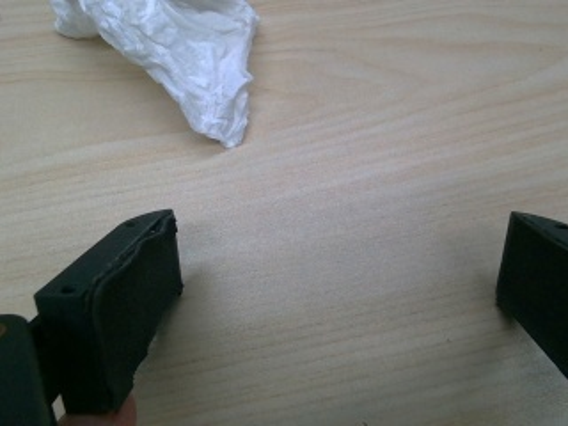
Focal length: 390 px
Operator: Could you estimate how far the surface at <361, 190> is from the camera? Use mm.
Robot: 115
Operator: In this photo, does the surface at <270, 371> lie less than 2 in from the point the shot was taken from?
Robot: no
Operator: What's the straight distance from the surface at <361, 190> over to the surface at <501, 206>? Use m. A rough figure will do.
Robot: 0.04
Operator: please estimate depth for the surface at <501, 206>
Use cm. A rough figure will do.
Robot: 11
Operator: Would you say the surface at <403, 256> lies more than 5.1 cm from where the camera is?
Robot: yes
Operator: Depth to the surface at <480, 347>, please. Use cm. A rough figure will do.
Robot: 9
